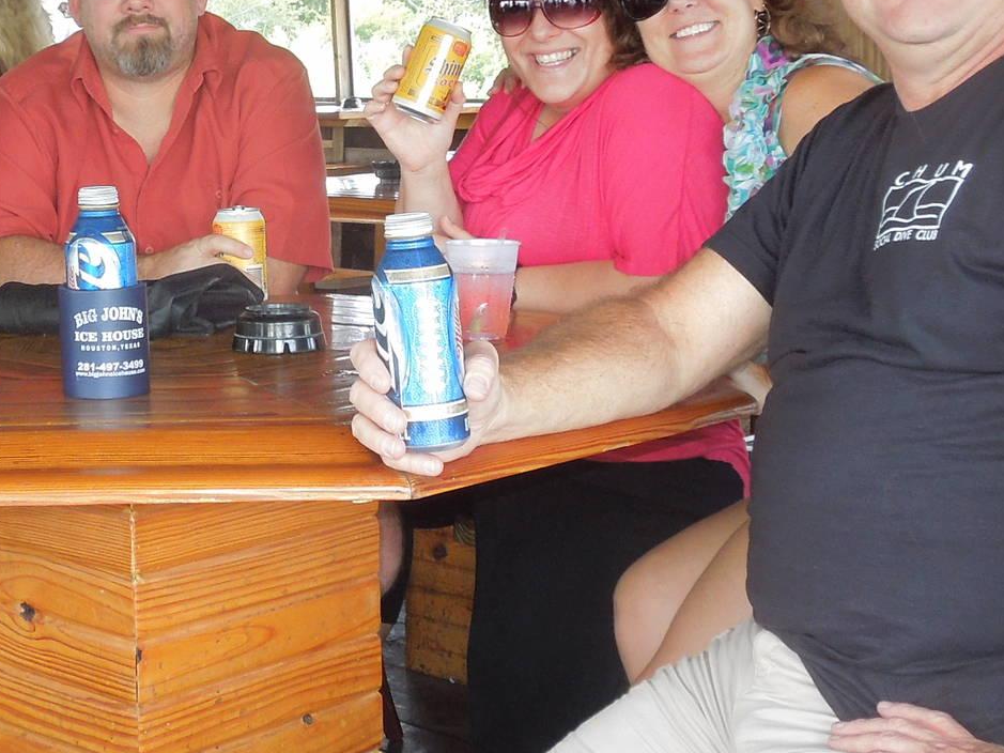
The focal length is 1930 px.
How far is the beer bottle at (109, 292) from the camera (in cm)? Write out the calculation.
Edges: (104, 185), (104, 398)
Physical span ≈ 19.8 cm
Span in pixels = 398 − 185 = 213 px
Distance from the camera = focal length × physical span ÷ span in pixels = 1930 × 19.8 ÷ 213 = 179.4 cm
